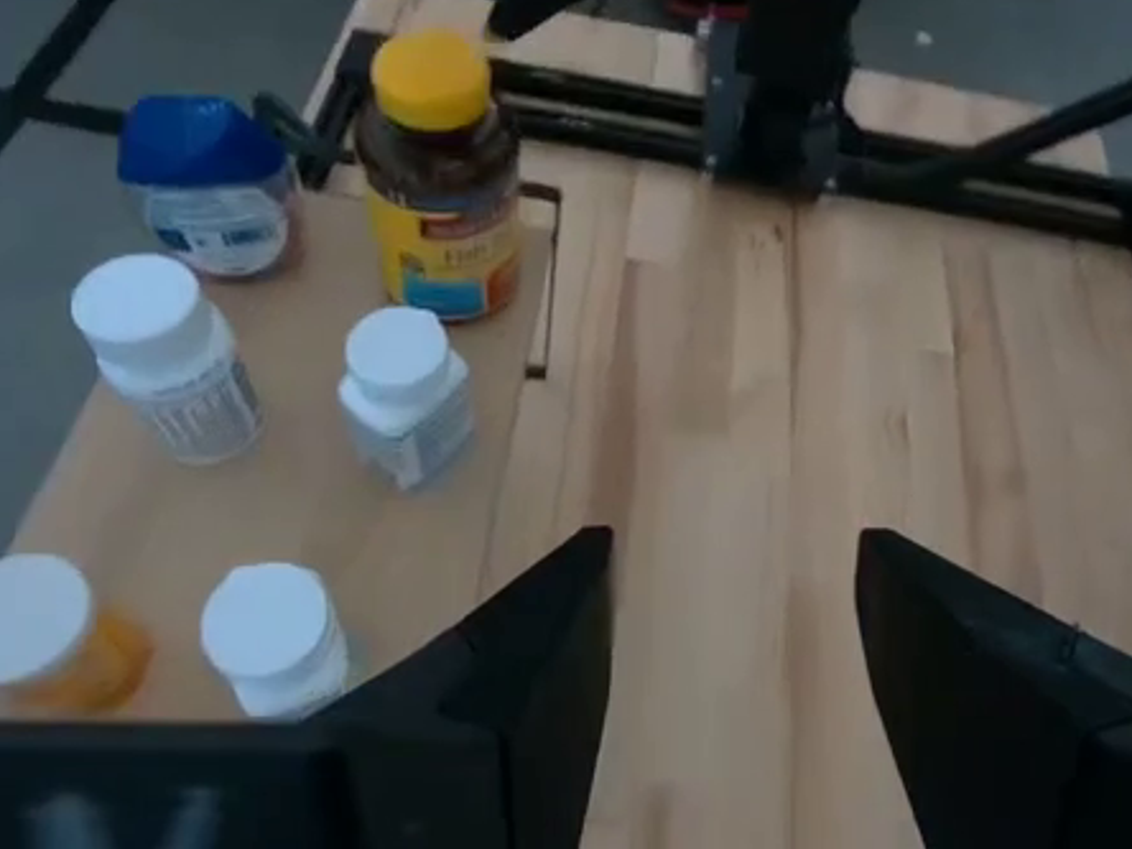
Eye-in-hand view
(1) the depth at the yellow cap in cm?
Solution: 33.6
(2) Before the grasp: does the yellow cap fit within a 8 centimeters grip aperture?
Solution: yes
(3) How far does the blue-capped bottle lie from the point of view of this shot in cm?
Solution: 36.7
